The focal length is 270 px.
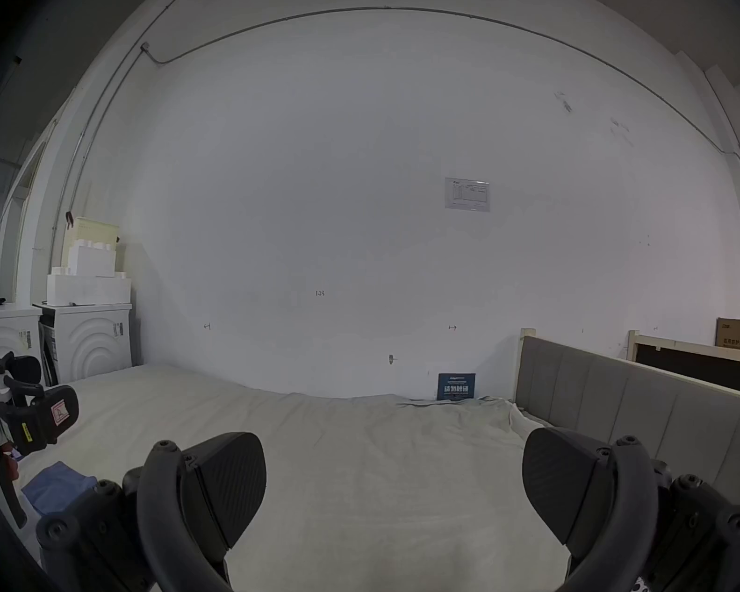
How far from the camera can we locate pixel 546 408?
722 millimetres

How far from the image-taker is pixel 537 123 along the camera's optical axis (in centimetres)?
112.1

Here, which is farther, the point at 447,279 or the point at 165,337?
the point at 165,337

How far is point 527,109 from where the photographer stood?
1.126 m

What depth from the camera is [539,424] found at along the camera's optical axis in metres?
0.675

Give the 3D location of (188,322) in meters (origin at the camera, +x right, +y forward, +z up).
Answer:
(-1.022, 1.274, -0.134)

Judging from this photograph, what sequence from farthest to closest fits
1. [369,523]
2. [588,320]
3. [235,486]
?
[588,320] → [369,523] → [235,486]

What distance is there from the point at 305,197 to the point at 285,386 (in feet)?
3.013

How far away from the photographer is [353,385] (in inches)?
46.58

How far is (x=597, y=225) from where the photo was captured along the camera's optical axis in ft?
3.566

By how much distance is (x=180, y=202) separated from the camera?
129.9 cm

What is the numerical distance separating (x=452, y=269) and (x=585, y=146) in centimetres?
123.8

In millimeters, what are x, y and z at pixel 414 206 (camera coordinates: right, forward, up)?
(203, 1179, 417)

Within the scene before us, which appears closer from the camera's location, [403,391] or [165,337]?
[403,391]

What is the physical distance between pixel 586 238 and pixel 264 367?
1824mm

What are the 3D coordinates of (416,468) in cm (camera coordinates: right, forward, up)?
(11.0, 57.4, -43.9)

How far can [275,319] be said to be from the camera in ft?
4.016

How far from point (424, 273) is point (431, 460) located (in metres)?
0.790

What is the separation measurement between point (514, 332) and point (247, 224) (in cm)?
142.5

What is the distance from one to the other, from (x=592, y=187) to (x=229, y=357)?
223.0cm

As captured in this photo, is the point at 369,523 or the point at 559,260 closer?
the point at 369,523

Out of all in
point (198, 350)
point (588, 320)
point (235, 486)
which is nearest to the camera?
point (235, 486)

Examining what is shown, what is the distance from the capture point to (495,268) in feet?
3.746
